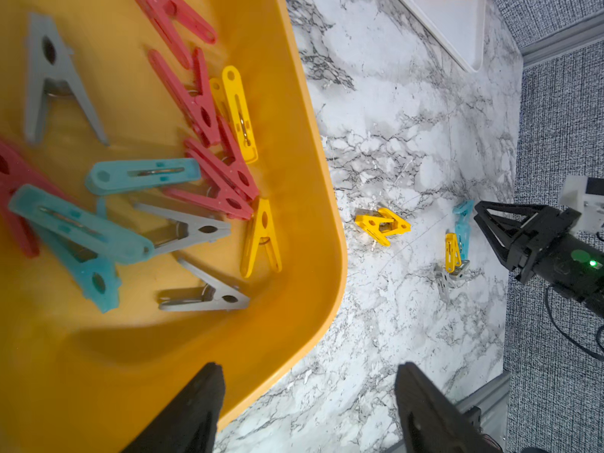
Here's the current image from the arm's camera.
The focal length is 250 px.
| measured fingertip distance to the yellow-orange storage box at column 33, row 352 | 0.116 meters |
